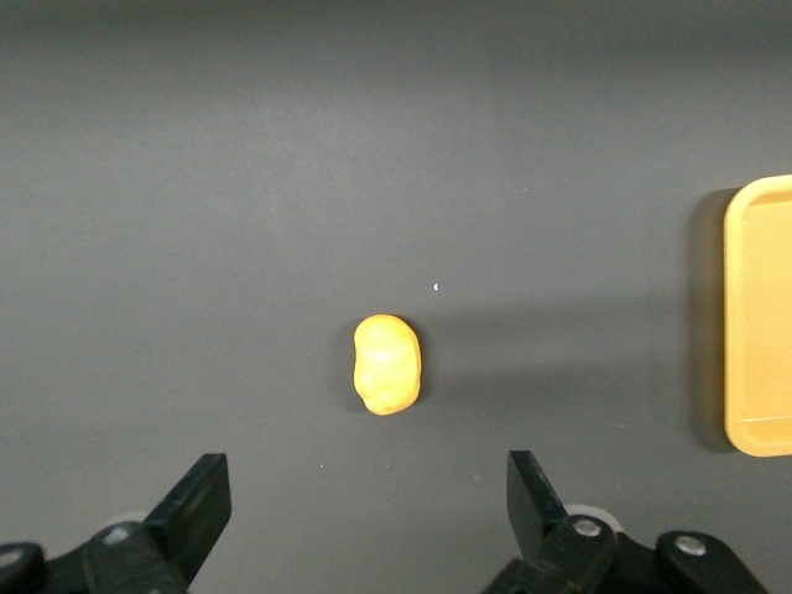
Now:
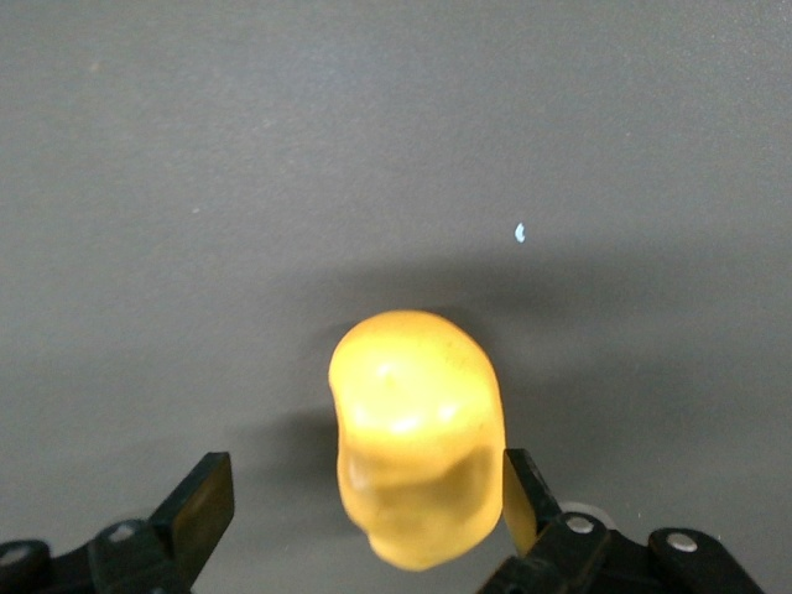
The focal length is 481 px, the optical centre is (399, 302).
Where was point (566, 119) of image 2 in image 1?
[455, 244]
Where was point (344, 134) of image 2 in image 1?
[367, 243]
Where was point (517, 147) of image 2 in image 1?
[436, 253]
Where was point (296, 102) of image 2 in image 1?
[349, 229]
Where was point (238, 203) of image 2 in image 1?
[322, 266]
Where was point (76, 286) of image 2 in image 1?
[252, 294]
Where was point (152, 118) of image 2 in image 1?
[291, 230]
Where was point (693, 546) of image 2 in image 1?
on the gripper
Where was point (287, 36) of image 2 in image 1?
[348, 204]
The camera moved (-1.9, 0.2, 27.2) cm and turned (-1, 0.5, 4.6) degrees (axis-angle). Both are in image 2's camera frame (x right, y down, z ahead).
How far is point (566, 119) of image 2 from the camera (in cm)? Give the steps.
Same point in image 1: (455, 244)
Lens distortion: small
Without the rotation = (455, 244) rotated by (1, -0.5, -4.6) degrees = (446, 231)
Disparity in x = 446 - 566 = -120 px
Pixels from centre = 446 - 399 = 47 px
Depth = (focal length * move right - pixels from centre * move ahead) / disparity = (481 * (-1.9) - 47 * 27.2) / (-120) = (-913.9 - 1278.4) / (-120) = -2192.3 / (-120) = 18.3 cm
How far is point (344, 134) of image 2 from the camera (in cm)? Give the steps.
Same point in image 1: (367, 243)
Lens distortion: small
Without the rotation = (367, 243) rotated by (1, -0.5, -4.6) degrees = (358, 237)
Disparity in y = 237 - 134 = 103 px
Pixels from centre = 237 - 302 = -65 px
Depth = (focal length * move down - pixels from centre * move ahead) / disparity = (481 * 0.2 - (-65) * 27.2) / 103 = (96.2 - (-1768)) / 103 = 1864.2 / 103 = 18.1 cm
